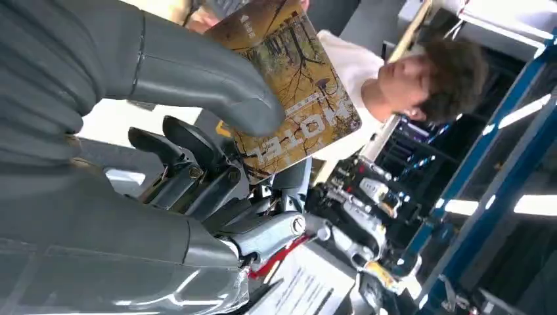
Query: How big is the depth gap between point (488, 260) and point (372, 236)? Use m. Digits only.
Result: 1.45
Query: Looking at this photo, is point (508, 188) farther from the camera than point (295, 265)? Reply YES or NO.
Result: NO
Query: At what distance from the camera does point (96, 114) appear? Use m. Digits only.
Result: 0.44
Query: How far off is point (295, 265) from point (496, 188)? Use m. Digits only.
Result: 4.12
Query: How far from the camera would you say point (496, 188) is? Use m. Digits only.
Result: 3.51
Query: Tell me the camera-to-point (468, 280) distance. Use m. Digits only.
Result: 3.40
